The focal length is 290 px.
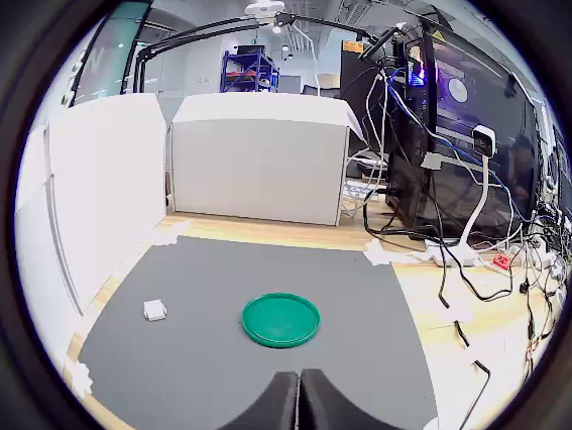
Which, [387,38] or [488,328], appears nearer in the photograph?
[488,328]

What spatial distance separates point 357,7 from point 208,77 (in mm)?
2785

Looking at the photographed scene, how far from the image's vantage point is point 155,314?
0.886 feet

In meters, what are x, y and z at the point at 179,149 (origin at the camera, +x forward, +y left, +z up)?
(0.509, 0.210, 0.128)

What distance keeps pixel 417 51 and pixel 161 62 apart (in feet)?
13.936

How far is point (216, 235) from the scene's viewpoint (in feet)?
1.573

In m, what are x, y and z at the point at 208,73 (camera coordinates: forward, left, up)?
(3.957, 1.317, 2.375)

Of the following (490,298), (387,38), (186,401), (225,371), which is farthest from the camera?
(387,38)

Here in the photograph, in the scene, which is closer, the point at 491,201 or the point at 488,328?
the point at 488,328

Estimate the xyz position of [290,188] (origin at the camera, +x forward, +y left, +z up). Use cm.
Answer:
(51.8, -0.7, 4.8)

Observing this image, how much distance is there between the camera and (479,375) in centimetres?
16.9

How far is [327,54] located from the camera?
433.8 cm

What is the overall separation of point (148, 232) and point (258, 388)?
1.222 feet

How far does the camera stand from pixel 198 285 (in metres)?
0.348

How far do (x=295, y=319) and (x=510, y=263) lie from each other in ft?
1.558

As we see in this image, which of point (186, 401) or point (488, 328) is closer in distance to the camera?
point (186, 401)

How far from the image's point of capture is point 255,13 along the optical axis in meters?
0.403

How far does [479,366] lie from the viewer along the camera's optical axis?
17.8cm

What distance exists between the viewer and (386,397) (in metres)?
0.187

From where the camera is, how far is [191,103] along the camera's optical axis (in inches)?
20.09

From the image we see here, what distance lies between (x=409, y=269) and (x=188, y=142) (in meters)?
0.450

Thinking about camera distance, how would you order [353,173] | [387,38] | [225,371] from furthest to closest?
[353,173] → [387,38] → [225,371]

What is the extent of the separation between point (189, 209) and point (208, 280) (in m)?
0.243
